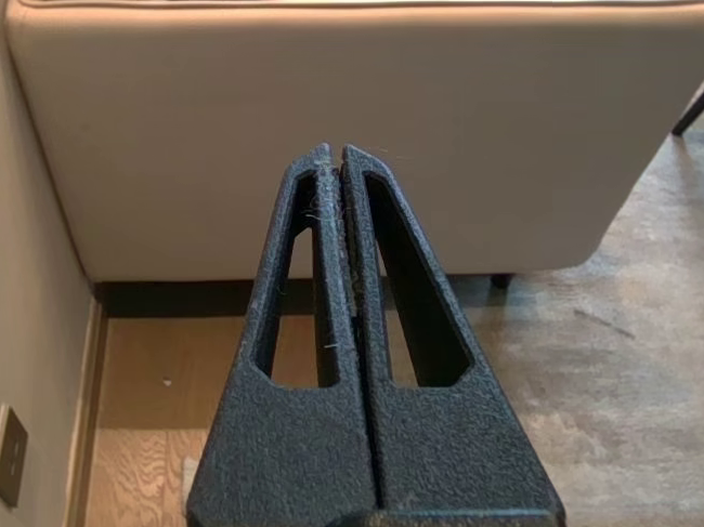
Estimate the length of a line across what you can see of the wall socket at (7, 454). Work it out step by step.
True size ≈ 8.7 cm
Edge pixels: (0, 499), (15, 414)
Apparent size = √((15 − 0)² + (499 − 414)²) = 86 px
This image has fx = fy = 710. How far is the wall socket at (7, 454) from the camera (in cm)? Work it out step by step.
Distance = focal length × true size ÷ apparent size = 710 × 8.7 ÷ 86 = 71.8 cm
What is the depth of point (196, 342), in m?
1.260
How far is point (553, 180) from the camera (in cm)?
100.3
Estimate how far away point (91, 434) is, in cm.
111.8
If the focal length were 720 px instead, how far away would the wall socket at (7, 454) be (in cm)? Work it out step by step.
Distance = focal length × true size ÷ apparent size = 720 × 8.7 ÷ 86 = 72.8 cm
